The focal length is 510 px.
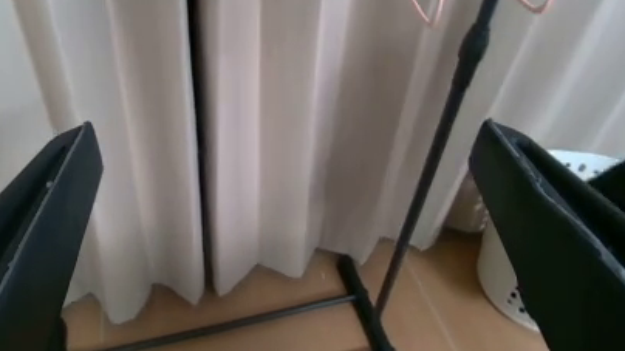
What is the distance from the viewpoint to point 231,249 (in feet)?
3.93

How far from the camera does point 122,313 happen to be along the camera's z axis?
1.21m

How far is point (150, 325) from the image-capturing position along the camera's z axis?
49.31 inches

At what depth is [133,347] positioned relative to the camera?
1.20 meters

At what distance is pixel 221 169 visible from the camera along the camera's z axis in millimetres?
975

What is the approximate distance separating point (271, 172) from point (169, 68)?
0.38 m

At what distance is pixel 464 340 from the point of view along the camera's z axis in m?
1.34

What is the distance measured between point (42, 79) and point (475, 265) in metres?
1.24

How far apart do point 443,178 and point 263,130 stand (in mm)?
500

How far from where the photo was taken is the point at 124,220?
3.426 feet

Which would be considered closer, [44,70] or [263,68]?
[44,70]

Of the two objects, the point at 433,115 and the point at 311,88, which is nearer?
the point at 311,88

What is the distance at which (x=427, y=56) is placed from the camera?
1.01m

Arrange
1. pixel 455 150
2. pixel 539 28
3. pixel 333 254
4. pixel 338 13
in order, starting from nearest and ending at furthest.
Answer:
pixel 338 13, pixel 539 28, pixel 455 150, pixel 333 254

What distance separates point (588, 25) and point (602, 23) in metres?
0.04

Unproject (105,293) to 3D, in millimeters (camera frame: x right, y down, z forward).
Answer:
(-475, 271, 1126)

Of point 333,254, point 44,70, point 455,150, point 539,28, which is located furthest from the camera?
point 333,254

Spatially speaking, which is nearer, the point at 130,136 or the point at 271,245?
the point at 130,136

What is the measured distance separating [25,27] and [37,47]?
3.3 centimetres

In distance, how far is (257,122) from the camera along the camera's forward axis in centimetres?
101.4

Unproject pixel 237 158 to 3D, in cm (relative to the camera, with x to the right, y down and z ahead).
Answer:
(-15.3, -3.5, 101.3)

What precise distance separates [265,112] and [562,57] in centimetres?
62.9

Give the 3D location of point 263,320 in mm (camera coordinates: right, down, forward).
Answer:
(-128, 370, 1301)
